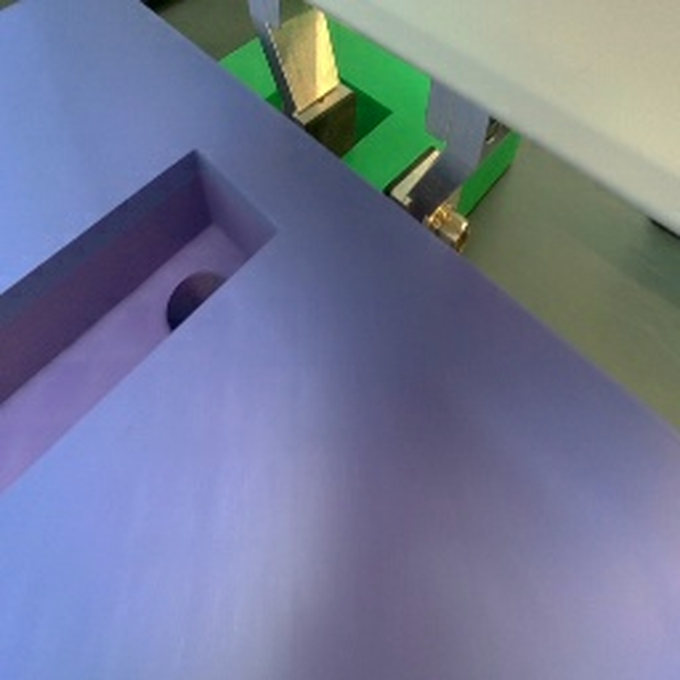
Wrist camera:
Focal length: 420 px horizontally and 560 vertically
Which one is farther, camera-wise: pixel (46,91) or pixel (317,407)?
Answer:
pixel (46,91)
Find the distance between pixel (152,397) and pixel (317,407). Use metres. Leave out the unit.
Answer:
0.031
How far are pixel (54,591) and pixel (460,468) from each other, in metres? Leave out the unit.
Answer:
0.066
Which sits further from the lens, pixel (253,73) or pixel (152,397)?
Answer:
pixel (253,73)
Estimate how far from the lens pixel (460,468) is. Use metres. Leave out the unit.
Answer:
0.070
Tell me how far into the scene pixel (54,591) sits, measured from the camera. Use metres. Leave out the unit.
Answer:
0.064
How far would I have to move to get from pixel (46,91) to pixel (269,112) in a straight line, in metres? Leave out the unit.
Answer:
0.069
